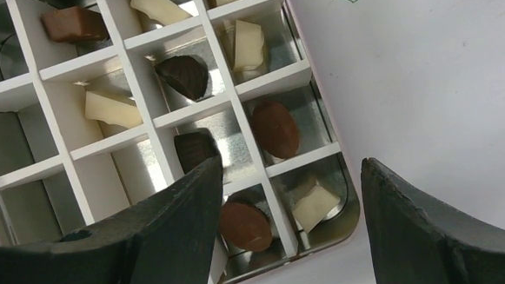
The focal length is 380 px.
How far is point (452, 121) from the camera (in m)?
0.247
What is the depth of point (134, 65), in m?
0.193
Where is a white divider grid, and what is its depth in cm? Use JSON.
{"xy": [56, 67], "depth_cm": 18.9}
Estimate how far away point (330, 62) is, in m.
0.244
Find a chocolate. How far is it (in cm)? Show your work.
Location: (75, 23)
Endpoints: (72, 7), (76, 42)
Span in pixels = √((76 − 72)² + (42 − 7)²) = 35 px
Actual span ≈ 1.9 cm
Distance = focal length × actual span / span in pixels = 380 × 1.9 / 35 = 20.6 cm
